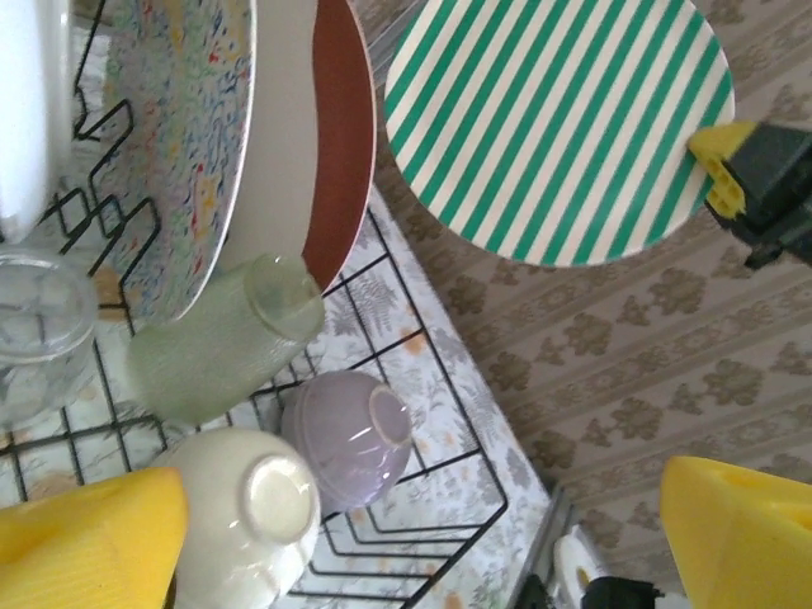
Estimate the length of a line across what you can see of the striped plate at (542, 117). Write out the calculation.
Real size ≈ 21.8 cm
Edge pixels: (388, 133), (692, 133)
Size in the image = 692 − 388 = 304 px
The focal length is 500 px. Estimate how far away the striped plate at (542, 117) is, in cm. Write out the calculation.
Depth = focal length × real size ÷ size in the image = 500 × 21.8 ÷ 304 = 35.9 cm
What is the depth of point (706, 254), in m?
0.644
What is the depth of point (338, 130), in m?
0.284
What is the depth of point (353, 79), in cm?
27.2
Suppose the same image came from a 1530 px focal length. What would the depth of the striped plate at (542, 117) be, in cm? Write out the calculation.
Depth = focal length × real size ÷ size in the image = 1530 × 21.8 ÷ 304 = 109.7 cm
